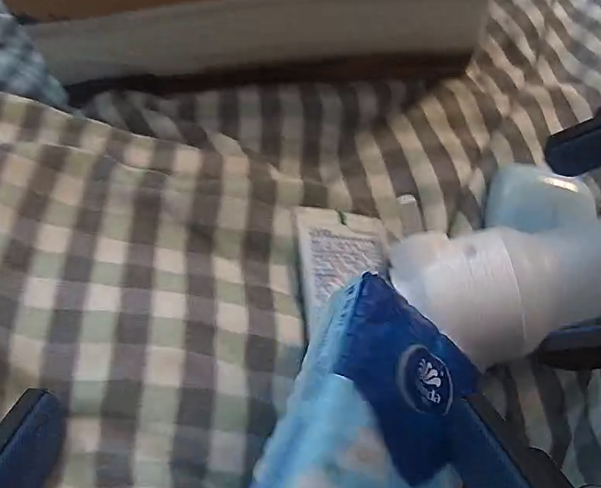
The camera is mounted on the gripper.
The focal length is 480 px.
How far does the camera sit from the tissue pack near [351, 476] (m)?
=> 0.079
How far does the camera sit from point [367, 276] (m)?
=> 0.111
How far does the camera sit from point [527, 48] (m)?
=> 0.230
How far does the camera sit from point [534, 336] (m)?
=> 0.130
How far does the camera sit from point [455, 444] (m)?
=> 0.097
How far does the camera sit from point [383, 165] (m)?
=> 0.196
